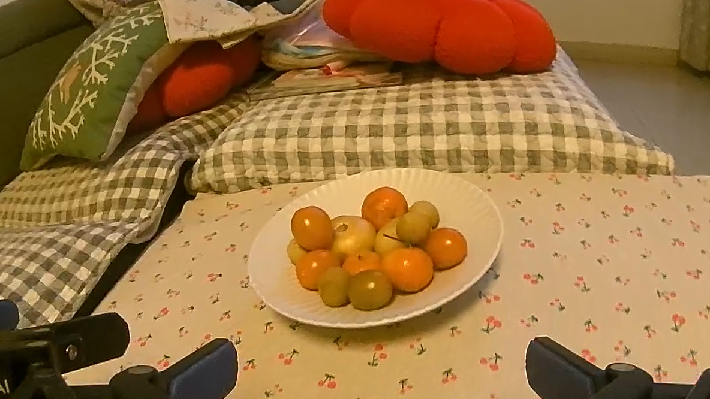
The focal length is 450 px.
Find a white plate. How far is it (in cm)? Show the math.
Position in the image: (466, 208)
Edge pixels: (251, 282), (499, 214)
Apparent size = √((499 − 251)² + (282 − 214)²) = 257 px
Physical size ≈ 20.8 cm
Distance from the camera = focal length × physical size / apparent size = 450 × 20.8 / 257 = 36.4 cm
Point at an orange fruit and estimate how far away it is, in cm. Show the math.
Position in the image: (409, 270)
Edge pixels: (396, 250), (423, 288)
Apparent size = √((423 − 396)² + (288 − 250)²) = 47 px
Physical size ≈ 3.4 cm
Distance from the camera = focal length × physical size / apparent size = 450 × 3.4 / 47 = 32.6 cm
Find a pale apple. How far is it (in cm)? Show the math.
Position in the image: (353, 232)
Edge pixels: (334, 237), (375, 238)
Apparent size = √((375 − 334)² + (238 − 237)²) = 41 px
Physical size ≈ 3.4 cm
Distance from the camera = focal length × physical size / apparent size = 450 × 3.4 / 41 = 37.3 cm
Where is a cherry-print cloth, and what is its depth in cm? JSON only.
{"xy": [673, 275], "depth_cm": 32.6}
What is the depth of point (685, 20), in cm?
169.3
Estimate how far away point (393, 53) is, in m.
0.57
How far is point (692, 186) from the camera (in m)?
0.42
